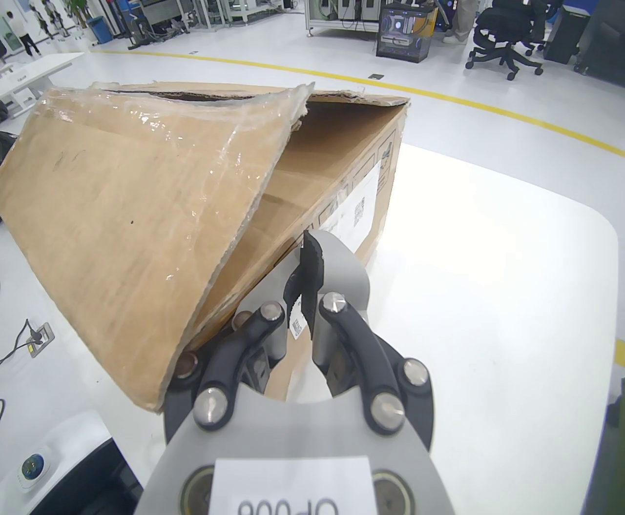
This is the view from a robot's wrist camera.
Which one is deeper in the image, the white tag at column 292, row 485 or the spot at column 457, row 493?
The spot at column 457, row 493 is more distant.
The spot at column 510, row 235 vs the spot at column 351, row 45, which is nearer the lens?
I'd say the spot at column 510, row 235.
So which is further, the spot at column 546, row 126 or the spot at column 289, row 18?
The spot at column 289, row 18 sits farther back.
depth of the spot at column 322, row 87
Roughly 201cm.
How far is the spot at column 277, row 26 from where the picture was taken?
That's 346cm.
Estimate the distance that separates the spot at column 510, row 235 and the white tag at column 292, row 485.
Roughly 39cm in a straight line.
